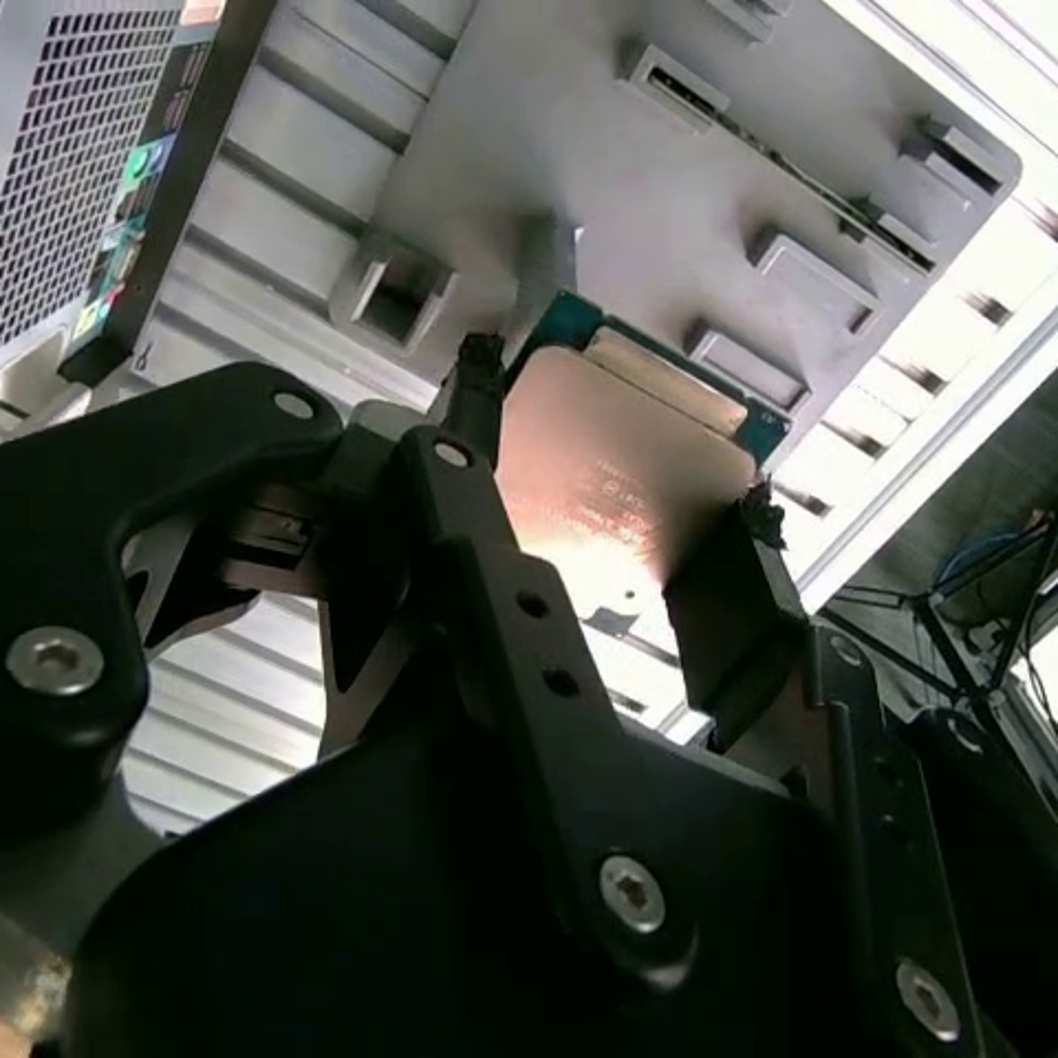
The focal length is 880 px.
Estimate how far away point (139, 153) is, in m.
0.31
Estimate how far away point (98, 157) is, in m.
0.28
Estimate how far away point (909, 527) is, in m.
1.46
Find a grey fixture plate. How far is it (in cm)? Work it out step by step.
Location: (534, 126)
Opposite edges: (408, 149), (956, 253)
Span in the image = √((956 − 408)² + (253 − 149)²) = 558 px
Actual span ≈ 23.1 cm
Distance from the camera = focal length × actual span ÷ span in the image = 880 × 23.1 ÷ 558 = 36.4 cm
